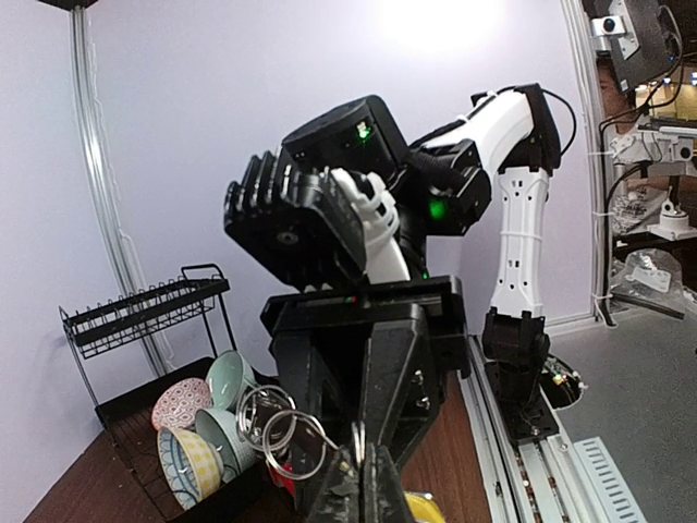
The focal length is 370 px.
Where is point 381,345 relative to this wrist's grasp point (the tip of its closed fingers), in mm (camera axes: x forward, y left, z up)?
(49, -8, 23)

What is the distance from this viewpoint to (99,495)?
0.405m

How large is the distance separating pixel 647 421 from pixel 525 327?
0.767 ft

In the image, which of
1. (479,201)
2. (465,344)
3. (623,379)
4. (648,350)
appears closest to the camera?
(465,344)

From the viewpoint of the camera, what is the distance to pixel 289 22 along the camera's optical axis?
1.850 feet

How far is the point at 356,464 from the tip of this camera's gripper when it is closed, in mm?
15

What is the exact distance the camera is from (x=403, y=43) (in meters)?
0.556

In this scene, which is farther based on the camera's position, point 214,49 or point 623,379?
point 214,49

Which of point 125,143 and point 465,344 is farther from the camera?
point 125,143

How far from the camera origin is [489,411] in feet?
1.618

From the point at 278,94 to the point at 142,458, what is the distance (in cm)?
68.0

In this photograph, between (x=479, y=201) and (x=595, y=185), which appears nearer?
(x=479, y=201)

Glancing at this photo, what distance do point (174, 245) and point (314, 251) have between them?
2.363 ft

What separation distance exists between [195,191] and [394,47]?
47.4 cm

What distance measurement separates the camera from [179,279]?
2.446ft

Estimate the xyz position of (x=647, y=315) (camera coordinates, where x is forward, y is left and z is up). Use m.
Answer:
(0.589, -0.591, -0.088)

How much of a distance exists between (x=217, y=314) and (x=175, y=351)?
6.97 inches

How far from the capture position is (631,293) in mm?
638

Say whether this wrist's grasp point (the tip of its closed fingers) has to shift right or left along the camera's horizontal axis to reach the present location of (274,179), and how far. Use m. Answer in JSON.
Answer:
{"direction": "left", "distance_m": 0.025}

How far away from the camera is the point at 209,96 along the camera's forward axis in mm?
622

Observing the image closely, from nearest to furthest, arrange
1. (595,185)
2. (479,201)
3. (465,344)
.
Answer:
1. (465,344)
2. (479,201)
3. (595,185)

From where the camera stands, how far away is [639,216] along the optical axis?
109.1 centimetres

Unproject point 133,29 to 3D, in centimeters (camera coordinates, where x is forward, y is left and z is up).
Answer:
(58.5, 50.2, 53.9)

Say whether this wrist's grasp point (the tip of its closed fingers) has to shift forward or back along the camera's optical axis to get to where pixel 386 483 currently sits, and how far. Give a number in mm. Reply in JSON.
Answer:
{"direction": "back", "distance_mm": 22}

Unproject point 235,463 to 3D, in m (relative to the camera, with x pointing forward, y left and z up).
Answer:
(0.398, 0.154, -0.238)

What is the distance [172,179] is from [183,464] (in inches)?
21.67

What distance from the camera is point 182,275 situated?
0.737 meters
